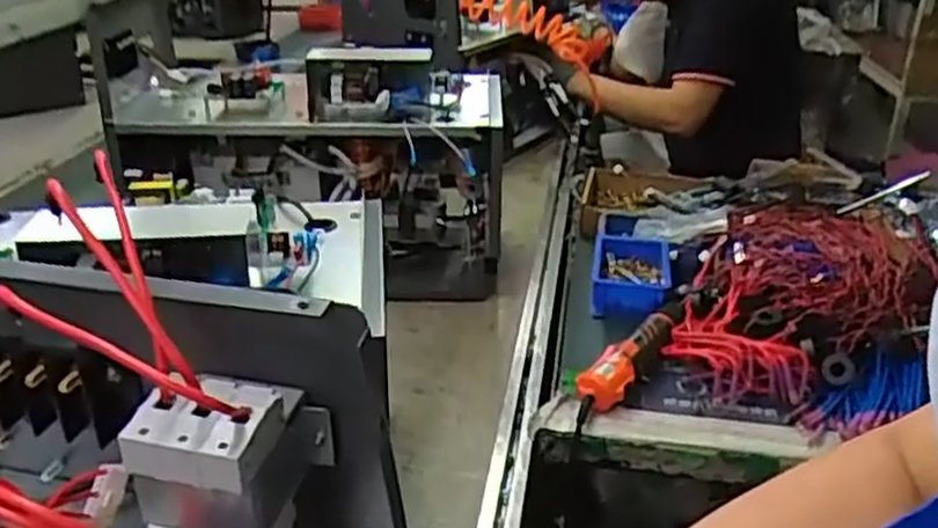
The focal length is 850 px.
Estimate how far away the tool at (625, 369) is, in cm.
97.6
